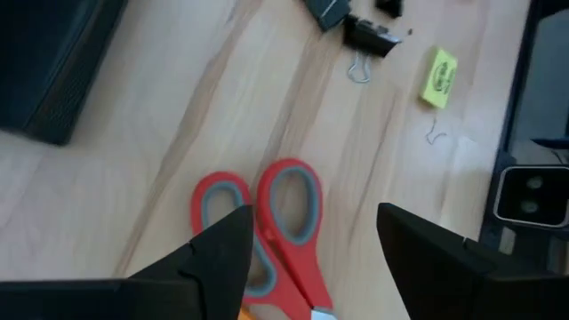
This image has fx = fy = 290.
Where in the image can you see any red scissor handles?
=> <266, 221>
Of the surface at <346, 152> and the surface at <150, 244>, which sits deeper in the scene?
=> the surface at <346, 152>
